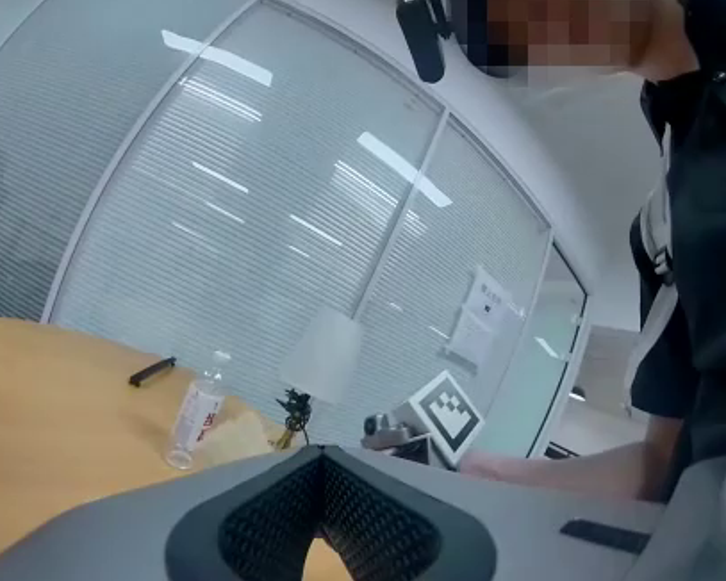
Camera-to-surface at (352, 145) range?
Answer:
I'd say 1.13 meters.
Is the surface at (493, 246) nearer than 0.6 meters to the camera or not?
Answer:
no
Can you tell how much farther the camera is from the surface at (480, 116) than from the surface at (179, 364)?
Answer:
I'd say 0.69 meters.
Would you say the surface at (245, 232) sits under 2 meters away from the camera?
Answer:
yes
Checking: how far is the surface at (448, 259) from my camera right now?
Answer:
Looks like 1.35 meters.
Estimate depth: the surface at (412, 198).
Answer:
Looks like 1.25 meters.
